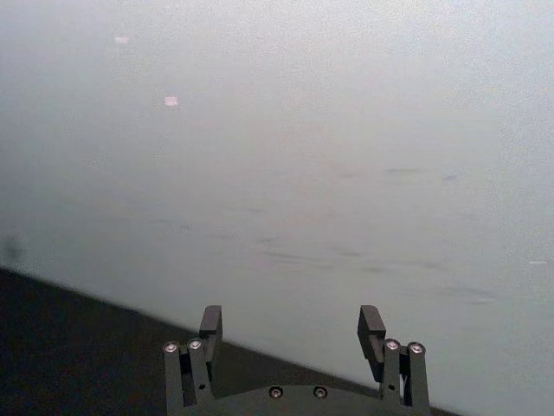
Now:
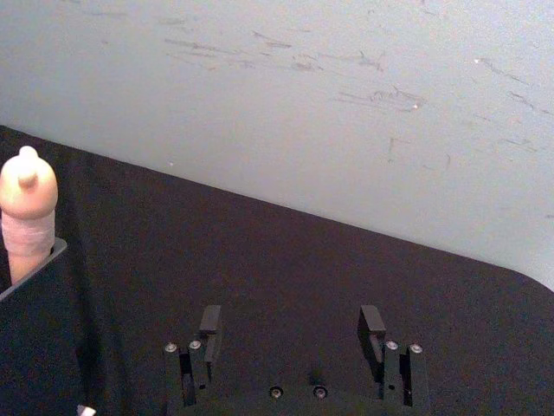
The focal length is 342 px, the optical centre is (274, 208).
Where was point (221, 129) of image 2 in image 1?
[308, 317]
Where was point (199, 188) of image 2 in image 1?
[293, 370]
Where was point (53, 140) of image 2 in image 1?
[174, 322]
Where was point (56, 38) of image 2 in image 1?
[182, 252]
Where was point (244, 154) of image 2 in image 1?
[330, 338]
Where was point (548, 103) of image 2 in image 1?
out of view
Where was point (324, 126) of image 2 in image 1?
[400, 316]
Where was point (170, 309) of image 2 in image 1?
out of view
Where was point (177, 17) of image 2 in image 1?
[269, 237]
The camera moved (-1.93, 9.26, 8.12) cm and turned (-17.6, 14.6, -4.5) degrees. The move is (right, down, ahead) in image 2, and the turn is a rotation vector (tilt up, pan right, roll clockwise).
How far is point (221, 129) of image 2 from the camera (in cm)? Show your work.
In image 1: (308, 317)
Lens distortion: small
Without the rotation = (308, 317) rotated by (17.6, -14.6, 4.5) degrees = (216, 207)
Shift in y = 207 - 129 = 78 px
Pixels from centre = 207 - 208 = -1 px
Depth = (focal length * move down - pixels from centre * move ahead) / shift = (342 * 9.26 - (-1) * 8.12) / 78 = (3166.92 - (-8.12)) / 78 = 3175.04 / 78 = 40.7 cm
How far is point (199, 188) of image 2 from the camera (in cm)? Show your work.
In image 1: (293, 370)
Lens distortion: small
Without the rotation = (293, 370) rotated by (17.6, -14.6, 4.5) degrees = (199, 254)
Shift in y = 254 - 188 = 66 px
Pixels from centre = 254 - 208 = 46 px
Depth = (focal length * move down - pixels from centre * move ahead) / shift = (342 * 9.26 - 46 * 8.12) / 66 = (3166.92 - 373.52) / 66 = 2793.4 / 66 = 42.3 cm
